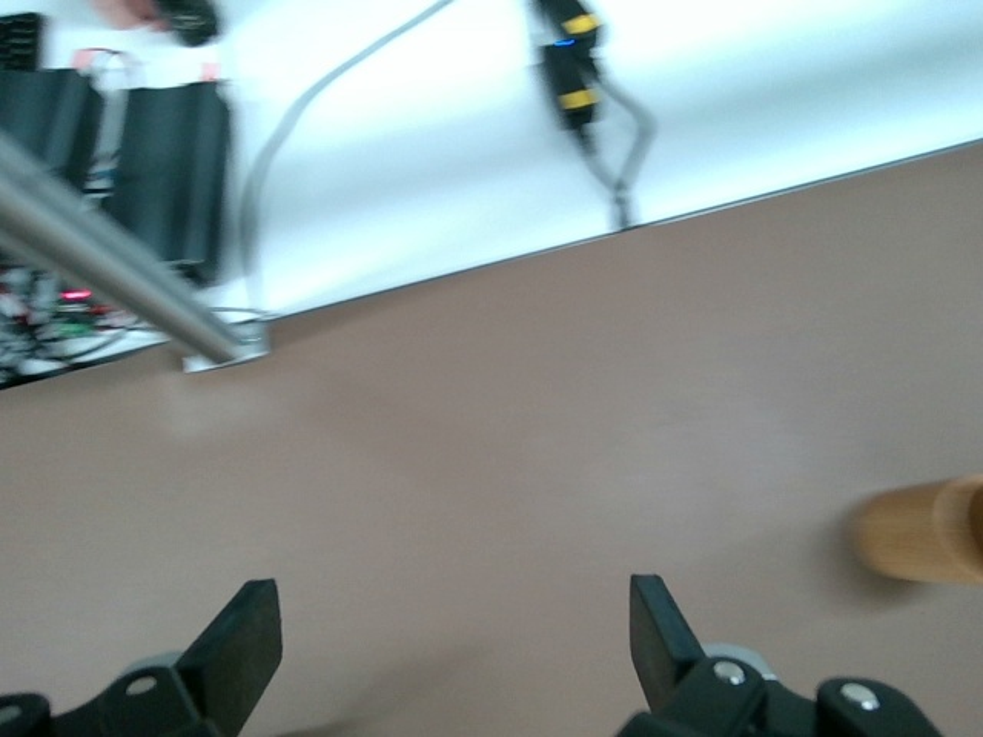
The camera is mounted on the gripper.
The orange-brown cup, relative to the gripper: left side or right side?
right
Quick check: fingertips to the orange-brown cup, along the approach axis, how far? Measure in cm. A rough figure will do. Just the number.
27
